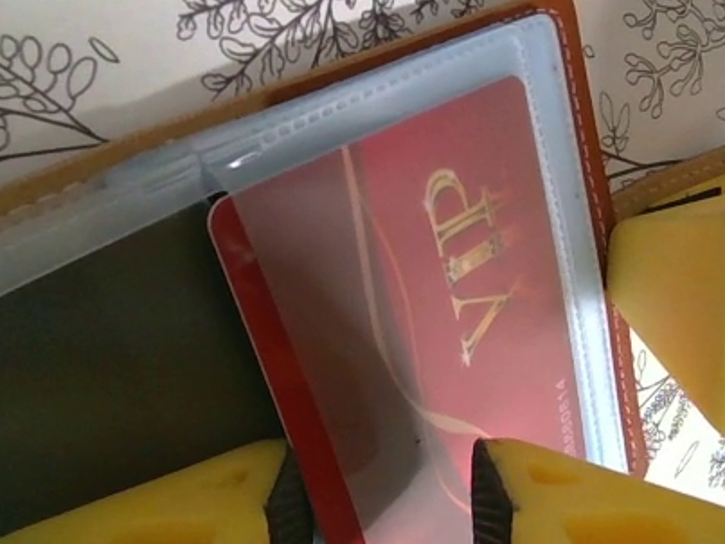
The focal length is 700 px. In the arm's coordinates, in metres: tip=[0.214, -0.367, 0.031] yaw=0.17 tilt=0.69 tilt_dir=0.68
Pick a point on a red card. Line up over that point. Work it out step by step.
Red card: pixel (394, 274)
Spot straight below the gripper: (373, 457)
Gap right in the picture ~ 0.003 m
Gap up in the picture ~ 0.026 m
Picture right, in the arm's axes = (cos(yaw), sin(yaw)) = (cos(0.17), sin(0.17)) = (0.986, 0.169)
Picture up, in the arm's axes = (-sin(yaw), cos(yaw)) = (-0.169, 0.986)
Move = gap right * picture right + gap up * picture up = 0.003 * (0.986, 0.169) + 0.026 * (-0.169, 0.986) = (-0.001, 0.026) m
New position = tip + move = (0.214, -0.367) + (-0.001, 0.026) = (0.213, -0.341) m
Length of the move = sqrt((-0.001)**2 + 0.026**2) = 0.026 m
Already lined up (within 0.02 m)? 0.026 >= 0.02, so no
